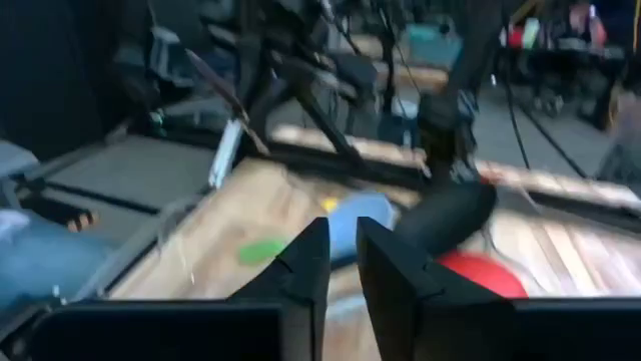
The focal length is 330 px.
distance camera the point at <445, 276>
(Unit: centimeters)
6.7 centimetres
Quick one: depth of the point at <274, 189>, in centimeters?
56.1 centimetres
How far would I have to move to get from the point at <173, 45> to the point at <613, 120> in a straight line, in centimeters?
426.6 centimetres
